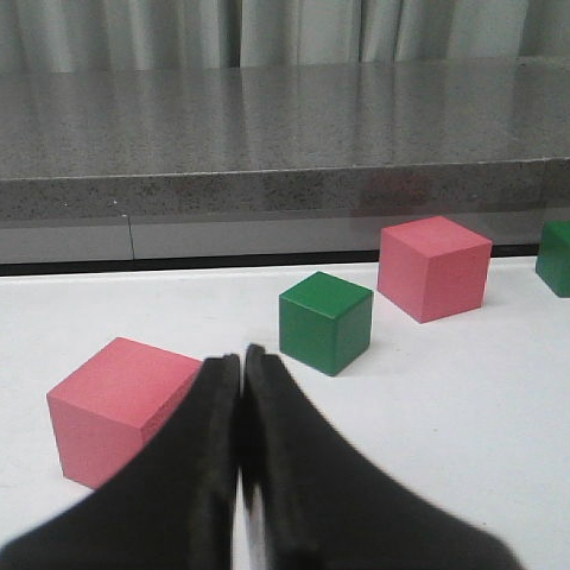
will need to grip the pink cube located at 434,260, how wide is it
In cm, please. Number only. 8.3
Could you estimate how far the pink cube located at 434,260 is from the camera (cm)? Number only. 44.2
